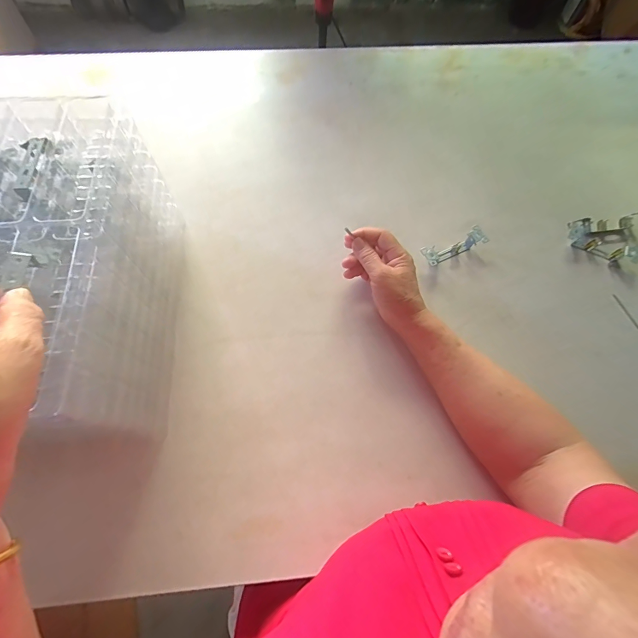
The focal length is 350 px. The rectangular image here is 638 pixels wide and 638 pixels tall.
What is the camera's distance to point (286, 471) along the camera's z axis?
1.395ft

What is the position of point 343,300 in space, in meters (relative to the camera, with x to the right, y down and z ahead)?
(0.036, -0.027, 0.513)

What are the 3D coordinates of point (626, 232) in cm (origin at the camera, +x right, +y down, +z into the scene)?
(50.8, -14.3, 57.5)

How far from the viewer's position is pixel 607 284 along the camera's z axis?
1.740 ft

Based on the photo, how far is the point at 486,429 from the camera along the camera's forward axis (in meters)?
0.405

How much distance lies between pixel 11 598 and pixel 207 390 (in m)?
0.258

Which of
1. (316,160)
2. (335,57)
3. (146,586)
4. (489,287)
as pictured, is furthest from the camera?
(335,57)

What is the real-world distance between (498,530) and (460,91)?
2.417ft

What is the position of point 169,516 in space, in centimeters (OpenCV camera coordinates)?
(-17.4, 23.0, 40.8)

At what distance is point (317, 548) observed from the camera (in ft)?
1.291

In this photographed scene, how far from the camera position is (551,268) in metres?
0.536

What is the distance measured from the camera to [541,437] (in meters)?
0.374

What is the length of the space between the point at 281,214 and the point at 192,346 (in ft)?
0.831

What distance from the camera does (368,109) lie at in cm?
66.7

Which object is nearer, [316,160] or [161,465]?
[161,465]

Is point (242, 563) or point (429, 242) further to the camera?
point (429, 242)

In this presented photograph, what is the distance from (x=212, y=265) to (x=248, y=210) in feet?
0.373

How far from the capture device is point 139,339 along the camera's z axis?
0.375 metres

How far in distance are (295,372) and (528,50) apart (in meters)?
0.807

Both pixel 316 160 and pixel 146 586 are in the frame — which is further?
pixel 316 160

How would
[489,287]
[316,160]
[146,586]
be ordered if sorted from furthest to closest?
[316,160]
[489,287]
[146,586]

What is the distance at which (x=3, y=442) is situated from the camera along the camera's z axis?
0.193 meters

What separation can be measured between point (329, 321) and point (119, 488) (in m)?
0.332
